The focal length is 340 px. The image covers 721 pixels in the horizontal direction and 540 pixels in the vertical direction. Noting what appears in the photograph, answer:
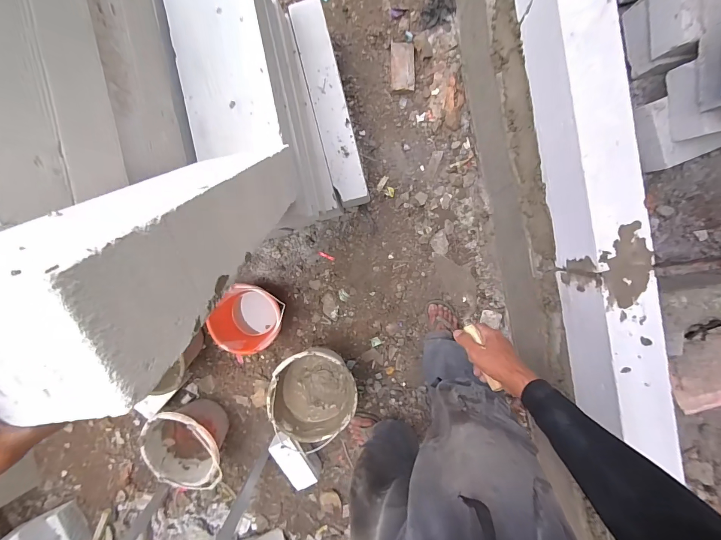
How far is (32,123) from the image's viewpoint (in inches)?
15.98

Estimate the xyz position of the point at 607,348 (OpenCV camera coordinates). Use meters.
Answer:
(0.474, 0.151, 0.652)

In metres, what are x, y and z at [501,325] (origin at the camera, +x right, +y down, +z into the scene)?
(0.476, 0.189, 1.145)

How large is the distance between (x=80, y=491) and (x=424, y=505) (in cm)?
151.7

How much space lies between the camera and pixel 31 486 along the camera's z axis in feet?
4.352

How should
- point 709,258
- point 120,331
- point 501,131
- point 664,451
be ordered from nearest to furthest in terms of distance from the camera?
1. point 120,331
2. point 664,451
3. point 501,131
4. point 709,258

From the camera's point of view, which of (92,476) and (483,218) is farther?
(92,476)

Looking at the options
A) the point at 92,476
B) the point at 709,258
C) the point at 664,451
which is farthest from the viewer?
the point at 92,476

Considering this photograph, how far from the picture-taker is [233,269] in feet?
1.176

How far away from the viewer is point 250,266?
1182 millimetres

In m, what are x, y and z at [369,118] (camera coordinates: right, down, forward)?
(0.029, -0.499, 1.113)

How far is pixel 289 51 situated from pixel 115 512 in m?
1.740

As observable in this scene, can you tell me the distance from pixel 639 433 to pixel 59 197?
0.993 metres

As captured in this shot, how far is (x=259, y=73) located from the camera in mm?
688

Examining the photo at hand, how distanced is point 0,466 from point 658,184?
4.680 feet

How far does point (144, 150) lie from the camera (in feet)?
1.946

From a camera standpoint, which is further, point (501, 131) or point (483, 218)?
point (483, 218)

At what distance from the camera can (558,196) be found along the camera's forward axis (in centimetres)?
73.8

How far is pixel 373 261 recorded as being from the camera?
1.174 meters

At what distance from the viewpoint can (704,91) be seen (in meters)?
0.791

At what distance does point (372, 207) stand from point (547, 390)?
813mm

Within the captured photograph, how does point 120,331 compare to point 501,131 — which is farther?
point 501,131

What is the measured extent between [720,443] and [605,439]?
1159 mm
